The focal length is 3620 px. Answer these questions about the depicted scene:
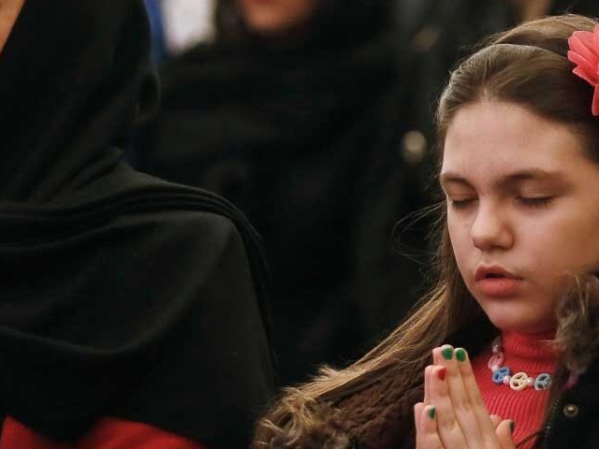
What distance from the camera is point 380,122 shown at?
1140 cm

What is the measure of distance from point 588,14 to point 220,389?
425 cm

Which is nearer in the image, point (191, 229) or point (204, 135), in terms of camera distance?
point (191, 229)

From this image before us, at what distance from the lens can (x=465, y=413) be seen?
5543 mm

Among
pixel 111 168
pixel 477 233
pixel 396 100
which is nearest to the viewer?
pixel 477 233

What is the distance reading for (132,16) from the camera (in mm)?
6935

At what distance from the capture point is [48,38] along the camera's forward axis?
21.9ft

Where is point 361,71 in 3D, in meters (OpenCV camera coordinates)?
(0.20, -0.49, 11.68)

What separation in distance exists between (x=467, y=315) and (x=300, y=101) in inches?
214

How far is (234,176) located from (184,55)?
114cm

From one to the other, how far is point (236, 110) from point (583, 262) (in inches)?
246

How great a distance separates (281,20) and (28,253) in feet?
18.4

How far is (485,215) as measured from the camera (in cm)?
573

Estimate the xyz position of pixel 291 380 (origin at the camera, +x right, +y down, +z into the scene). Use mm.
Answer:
(-23, 459, 10667)

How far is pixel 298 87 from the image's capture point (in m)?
11.7

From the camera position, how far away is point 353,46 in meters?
12.0

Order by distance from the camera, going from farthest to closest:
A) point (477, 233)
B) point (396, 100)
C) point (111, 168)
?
1. point (396, 100)
2. point (111, 168)
3. point (477, 233)

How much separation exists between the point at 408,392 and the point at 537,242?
51 cm

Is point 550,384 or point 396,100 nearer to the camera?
point 550,384

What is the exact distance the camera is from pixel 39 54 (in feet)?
21.9

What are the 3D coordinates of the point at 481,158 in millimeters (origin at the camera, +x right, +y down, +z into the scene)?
(290, -105, 5778)

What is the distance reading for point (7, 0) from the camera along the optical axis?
22.1 ft

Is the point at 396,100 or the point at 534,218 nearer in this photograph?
the point at 534,218
